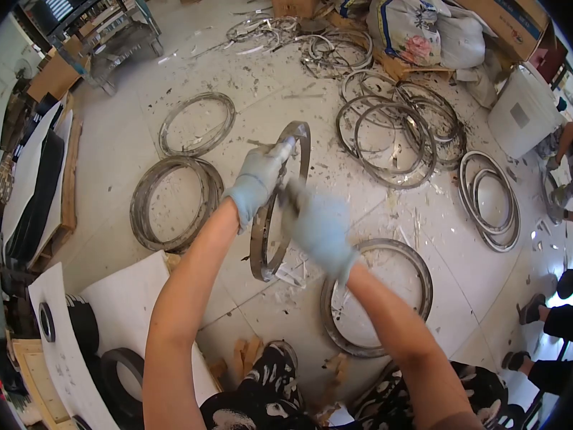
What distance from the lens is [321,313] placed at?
564 millimetres

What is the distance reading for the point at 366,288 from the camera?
260 mm

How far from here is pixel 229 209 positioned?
26.8 cm

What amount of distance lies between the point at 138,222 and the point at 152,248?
13.3 cm

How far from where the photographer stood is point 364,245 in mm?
615

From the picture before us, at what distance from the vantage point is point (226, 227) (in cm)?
27.1

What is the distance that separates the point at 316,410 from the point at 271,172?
688 millimetres

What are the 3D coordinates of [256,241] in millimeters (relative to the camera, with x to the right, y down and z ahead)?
(-44, 39, 326)

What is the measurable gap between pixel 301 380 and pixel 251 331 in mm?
217

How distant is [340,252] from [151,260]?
1.788ft

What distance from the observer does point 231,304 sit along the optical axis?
0.60 m

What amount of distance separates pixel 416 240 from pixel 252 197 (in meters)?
0.56

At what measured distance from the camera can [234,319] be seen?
59.1cm

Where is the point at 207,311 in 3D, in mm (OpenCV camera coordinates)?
(-242, 301, 604)

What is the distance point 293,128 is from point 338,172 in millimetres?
363

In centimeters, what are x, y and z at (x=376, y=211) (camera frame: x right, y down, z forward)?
(27.8, -1.1, 64.0)

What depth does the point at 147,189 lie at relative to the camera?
0.74 meters

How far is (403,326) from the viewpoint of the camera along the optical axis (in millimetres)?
237
